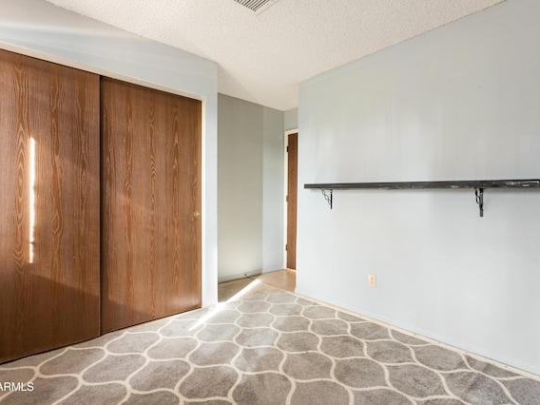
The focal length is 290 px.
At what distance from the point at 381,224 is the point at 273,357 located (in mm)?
1436

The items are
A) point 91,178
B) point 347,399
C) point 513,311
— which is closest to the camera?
point 347,399

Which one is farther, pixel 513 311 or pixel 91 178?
pixel 91 178

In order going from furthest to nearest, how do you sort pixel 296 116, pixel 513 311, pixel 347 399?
pixel 296 116
pixel 513 311
pixel 347 399

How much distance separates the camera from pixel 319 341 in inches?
86.9

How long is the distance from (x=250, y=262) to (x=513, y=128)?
10.4 feet

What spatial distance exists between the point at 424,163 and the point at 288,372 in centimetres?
185

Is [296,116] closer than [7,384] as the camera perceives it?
No

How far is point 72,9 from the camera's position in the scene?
208 cm

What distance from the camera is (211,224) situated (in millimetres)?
2912

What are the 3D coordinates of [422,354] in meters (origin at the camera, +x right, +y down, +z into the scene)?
(1.08, 1.07, 2.04)

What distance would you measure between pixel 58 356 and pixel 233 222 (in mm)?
2262

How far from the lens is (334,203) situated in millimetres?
2965

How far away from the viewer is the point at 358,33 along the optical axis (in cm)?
233

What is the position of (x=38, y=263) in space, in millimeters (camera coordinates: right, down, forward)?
(-1620, 429, 2023)

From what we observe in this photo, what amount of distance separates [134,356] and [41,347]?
672 mm

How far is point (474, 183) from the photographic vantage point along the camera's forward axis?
193 centimetres

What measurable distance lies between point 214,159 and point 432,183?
1.95m

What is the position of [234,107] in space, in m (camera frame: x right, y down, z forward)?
(-0.48, -1.26, 3.85)

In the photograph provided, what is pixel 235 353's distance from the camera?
2038 mm

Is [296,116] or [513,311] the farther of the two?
[296,116]

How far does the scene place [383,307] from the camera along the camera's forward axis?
2555 millimetres

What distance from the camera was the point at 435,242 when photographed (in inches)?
88.3
